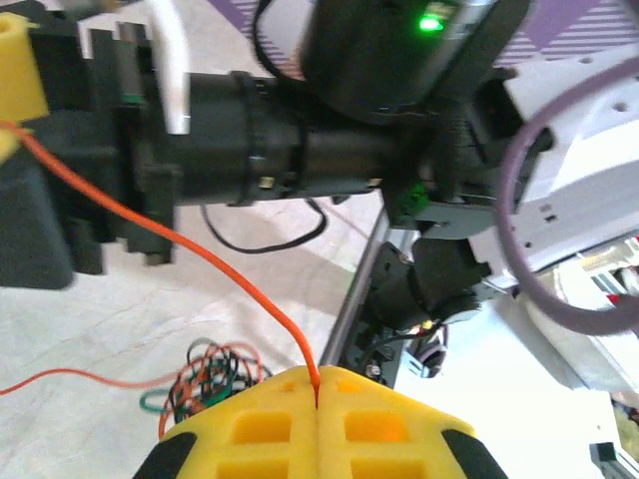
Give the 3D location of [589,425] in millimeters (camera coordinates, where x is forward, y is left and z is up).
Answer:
(647, -459, -308)

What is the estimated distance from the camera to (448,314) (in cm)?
36.6

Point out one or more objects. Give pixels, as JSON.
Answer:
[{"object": "thin orange cable", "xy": [202, 251]}]

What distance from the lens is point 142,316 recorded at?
0.302m

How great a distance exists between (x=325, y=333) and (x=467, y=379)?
235mm

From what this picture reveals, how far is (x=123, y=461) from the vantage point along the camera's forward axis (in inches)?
9.90

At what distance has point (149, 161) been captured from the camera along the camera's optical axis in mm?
119

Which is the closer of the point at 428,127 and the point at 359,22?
the point at 359,22

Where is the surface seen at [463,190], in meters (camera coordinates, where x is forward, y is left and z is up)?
(0.190, -0.073, 0.025)

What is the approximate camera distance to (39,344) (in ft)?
0.835

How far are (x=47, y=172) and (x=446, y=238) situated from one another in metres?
0.184

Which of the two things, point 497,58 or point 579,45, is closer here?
point 497,58

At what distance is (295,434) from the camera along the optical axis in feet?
0.207

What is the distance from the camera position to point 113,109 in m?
0.124

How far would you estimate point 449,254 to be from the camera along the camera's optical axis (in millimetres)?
362

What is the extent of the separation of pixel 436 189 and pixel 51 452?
26.8 cm

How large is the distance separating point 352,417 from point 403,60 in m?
0.116

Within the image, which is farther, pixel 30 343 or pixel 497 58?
pixel 30 343
